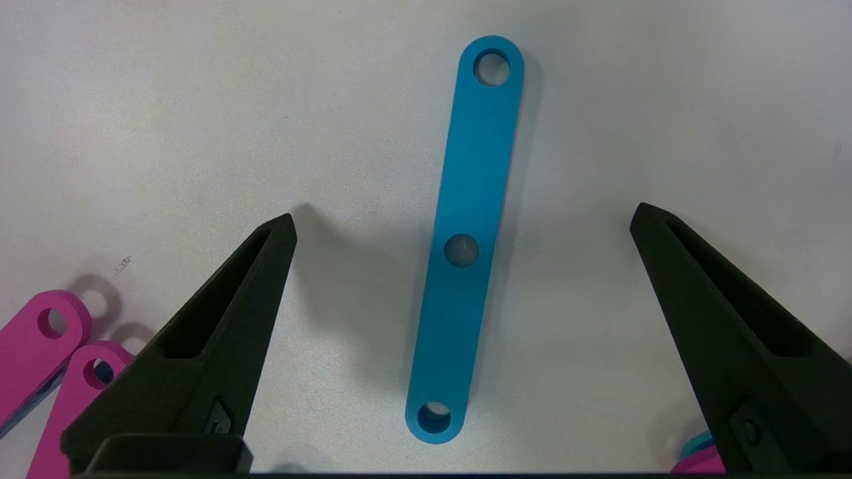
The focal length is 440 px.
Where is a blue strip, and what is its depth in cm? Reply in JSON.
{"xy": [483, 120], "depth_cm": 11.9}
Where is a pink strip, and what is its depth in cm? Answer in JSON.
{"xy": [81, 388], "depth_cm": 13.2}
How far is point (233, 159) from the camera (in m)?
0.133
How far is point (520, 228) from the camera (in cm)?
13.1
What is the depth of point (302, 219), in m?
0.134
